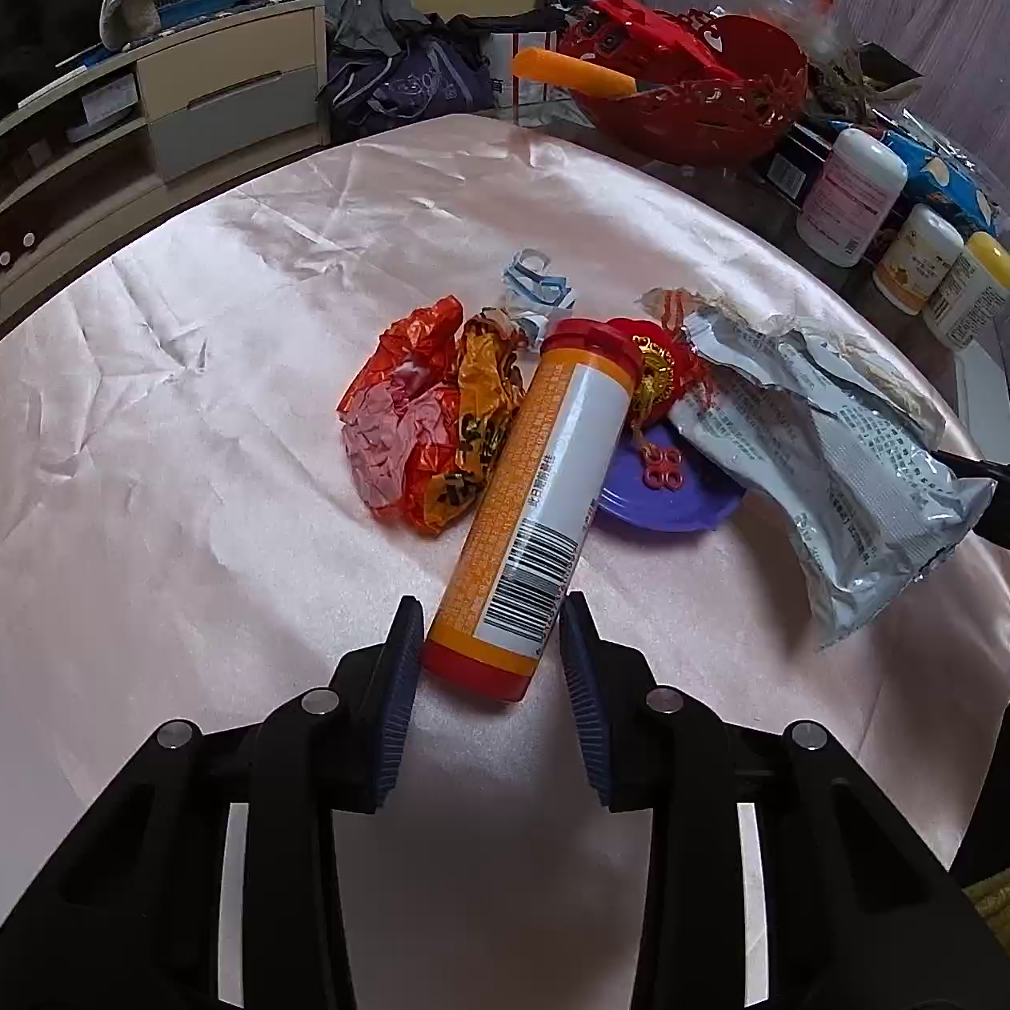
The z-distance from the camera to the red-orange wrapper seen at x=430, y=418 is 12.6 cm.
Between the silver wrapper seen at x=826, y=458 and the purple dish, the more distant from the lens is the purple dish.
From the camera's viewpoint, the closer of the pink-clothed desk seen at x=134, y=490 and the orange tube is the orange tube.
In reality, the orange tube is 2.6 cm wide.
